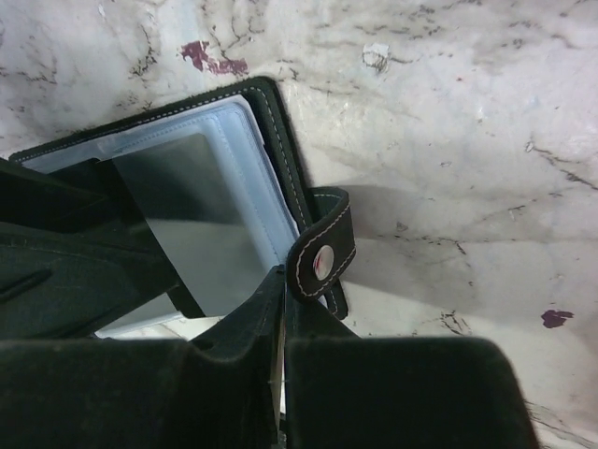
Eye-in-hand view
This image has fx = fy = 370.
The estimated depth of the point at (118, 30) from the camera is 13.0 cm.
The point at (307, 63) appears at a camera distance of 11.1 cm.
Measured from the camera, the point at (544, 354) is 13.4 cm away.
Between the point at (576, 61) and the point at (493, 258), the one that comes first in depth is the point at (576, 61).
